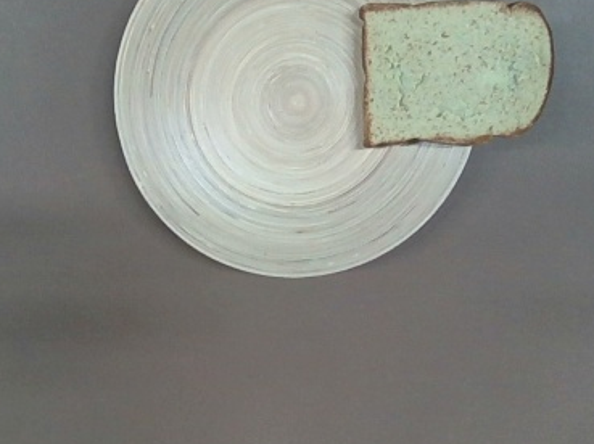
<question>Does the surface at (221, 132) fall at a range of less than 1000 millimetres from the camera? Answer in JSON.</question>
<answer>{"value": true}</answer>
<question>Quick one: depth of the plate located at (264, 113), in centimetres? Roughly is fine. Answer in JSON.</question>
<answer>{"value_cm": 55}</answer>
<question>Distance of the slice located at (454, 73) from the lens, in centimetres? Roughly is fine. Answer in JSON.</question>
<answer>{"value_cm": 51}</answer>
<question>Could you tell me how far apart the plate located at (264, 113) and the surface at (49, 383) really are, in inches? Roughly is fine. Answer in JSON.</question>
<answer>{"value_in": 13}</answer>
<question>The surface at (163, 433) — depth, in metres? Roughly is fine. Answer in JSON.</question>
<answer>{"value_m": 0.61}</answer>
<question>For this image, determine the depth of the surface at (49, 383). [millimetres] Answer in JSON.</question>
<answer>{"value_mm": 596}</answer>
